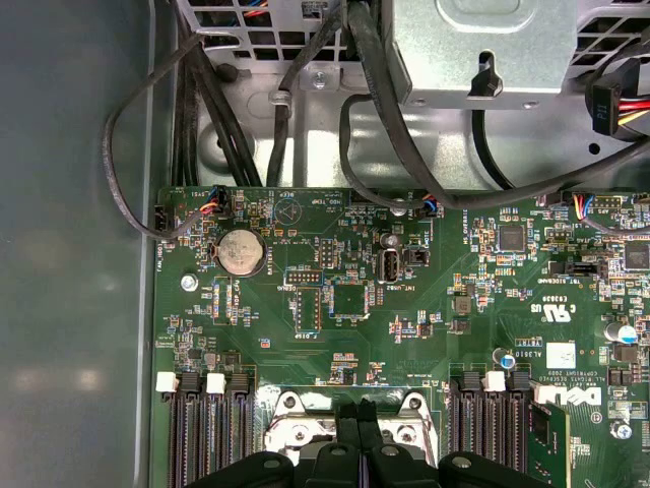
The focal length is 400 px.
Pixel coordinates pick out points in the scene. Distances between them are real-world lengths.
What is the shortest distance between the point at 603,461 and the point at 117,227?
0.232 m

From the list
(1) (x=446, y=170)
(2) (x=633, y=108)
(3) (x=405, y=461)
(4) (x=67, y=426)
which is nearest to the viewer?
(3) (x=405, y=461)

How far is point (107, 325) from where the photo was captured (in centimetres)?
15.0

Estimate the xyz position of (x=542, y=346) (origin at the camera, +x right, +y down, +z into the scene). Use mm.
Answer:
(99, 44, 181)

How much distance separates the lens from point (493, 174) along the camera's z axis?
18.9cm

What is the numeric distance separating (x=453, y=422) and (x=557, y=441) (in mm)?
41

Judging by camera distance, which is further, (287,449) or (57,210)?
(287,449)

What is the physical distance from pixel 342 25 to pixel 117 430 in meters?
0.170

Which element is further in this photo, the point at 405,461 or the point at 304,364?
the point at 304,364

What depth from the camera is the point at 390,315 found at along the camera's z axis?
18.2 cm

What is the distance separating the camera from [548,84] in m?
0.103

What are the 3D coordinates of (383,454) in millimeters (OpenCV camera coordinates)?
(16, 55, 107)

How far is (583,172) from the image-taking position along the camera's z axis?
17.2 cm

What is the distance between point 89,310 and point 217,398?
0.211 feet

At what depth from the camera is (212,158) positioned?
201mm

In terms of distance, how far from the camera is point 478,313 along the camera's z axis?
18.2 cm

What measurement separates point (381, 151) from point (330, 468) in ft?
0.478

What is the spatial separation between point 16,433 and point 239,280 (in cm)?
9.5

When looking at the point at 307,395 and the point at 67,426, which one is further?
the point at 307,395

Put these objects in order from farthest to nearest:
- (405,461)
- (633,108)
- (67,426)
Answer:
(633,108) → (67,426) → (405,461)

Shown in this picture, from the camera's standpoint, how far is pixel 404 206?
0.167 meters

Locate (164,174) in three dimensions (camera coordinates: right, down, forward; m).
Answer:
(-0.076, -0.036, 0.191)

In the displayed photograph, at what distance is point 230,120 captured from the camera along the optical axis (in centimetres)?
19.3
